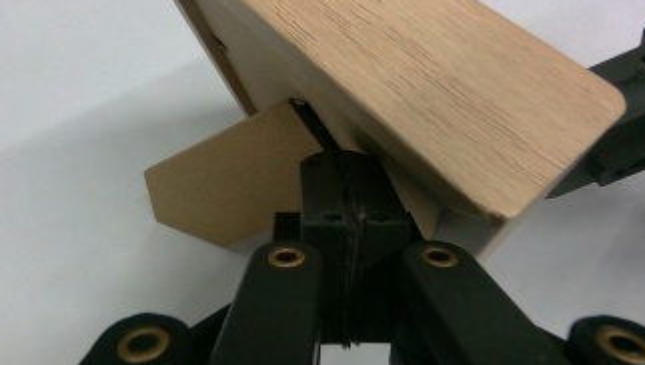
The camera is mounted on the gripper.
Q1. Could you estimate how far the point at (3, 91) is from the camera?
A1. 19.7 cm.

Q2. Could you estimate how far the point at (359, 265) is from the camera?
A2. 7.3 cm.

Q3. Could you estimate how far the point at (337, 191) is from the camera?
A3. 8.1 cm.

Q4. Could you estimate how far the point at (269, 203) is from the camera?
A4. 14.1 cm.

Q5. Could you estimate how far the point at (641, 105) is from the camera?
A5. 12.0 cm.

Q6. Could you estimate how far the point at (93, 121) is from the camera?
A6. 19.5 cm.

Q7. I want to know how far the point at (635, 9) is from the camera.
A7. 33.7 cm.

